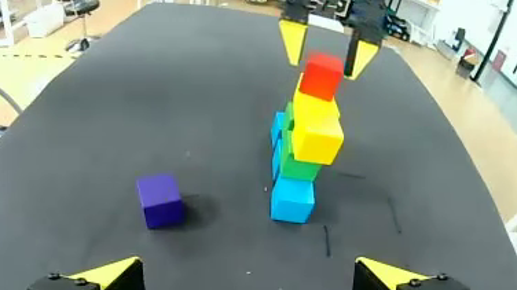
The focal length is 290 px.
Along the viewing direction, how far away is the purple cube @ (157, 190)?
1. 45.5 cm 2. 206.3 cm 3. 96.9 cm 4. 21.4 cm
4. 21.4 cm
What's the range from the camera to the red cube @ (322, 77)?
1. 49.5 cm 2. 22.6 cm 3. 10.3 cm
2. 22.6 cm
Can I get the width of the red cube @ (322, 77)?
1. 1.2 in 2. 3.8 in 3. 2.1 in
1. 1.2 in
